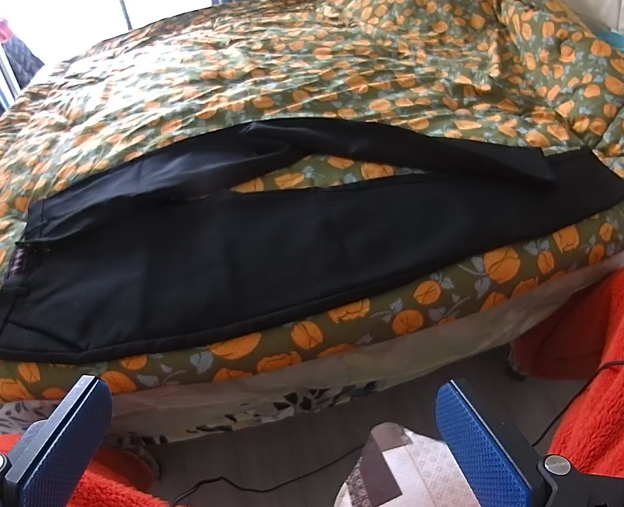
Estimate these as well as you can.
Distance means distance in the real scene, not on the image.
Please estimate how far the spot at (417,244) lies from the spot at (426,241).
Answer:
About 1.3 cm.
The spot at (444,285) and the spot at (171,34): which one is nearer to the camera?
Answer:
The spot at (444,285).
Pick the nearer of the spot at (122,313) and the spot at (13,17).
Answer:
The spot at (122,313).
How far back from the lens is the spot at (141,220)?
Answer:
About 49.6 cm.
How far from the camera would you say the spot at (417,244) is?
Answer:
About 43.2 cm.
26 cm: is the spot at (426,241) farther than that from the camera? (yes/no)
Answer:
Yes.
